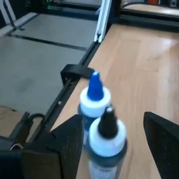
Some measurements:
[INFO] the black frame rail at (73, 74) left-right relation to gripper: left
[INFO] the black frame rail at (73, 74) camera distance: 0.300 meters
